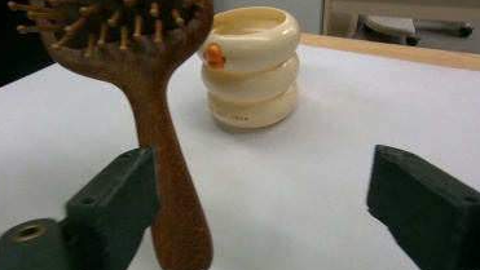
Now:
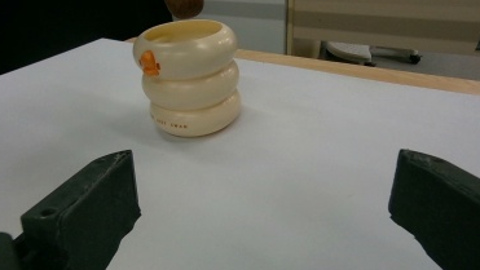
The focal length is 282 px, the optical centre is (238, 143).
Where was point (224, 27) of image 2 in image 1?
[287, 16]
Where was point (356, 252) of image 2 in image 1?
hidden
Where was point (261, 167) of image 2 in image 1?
[326, 161]
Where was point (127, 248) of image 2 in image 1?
hidden
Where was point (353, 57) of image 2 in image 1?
[394, 31]
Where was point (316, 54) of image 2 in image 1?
[353, 30]
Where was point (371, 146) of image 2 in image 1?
[442, 141]
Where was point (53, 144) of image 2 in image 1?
[117, 133]
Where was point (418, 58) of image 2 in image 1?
[469, 31]
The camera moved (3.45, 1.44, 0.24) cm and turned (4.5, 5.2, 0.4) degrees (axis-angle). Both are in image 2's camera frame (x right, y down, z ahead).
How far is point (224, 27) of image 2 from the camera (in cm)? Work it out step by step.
Match in image 1: (287, 16)
Lens distortion: small
With the camera's turn undone = (287, 16) rotated by (-4.5, -5.2, -0.4) degrees = (259, 43)
Parallax in x = 259 - 224 = 35 px
Pixels from centre = 259 - 238 = 21 px
Depth = (focal length * move right - pixels from centre * move ahead) / parallax = (282 * 3.45 - 21 * 0.24) / 35 = (972.9 - 5.04) / 35 = 967.86 / 35 = 27.7 cm
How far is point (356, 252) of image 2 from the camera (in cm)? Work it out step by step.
Match in image 1: hidden, so can't triangulate
Depth ~ 18.4 cm
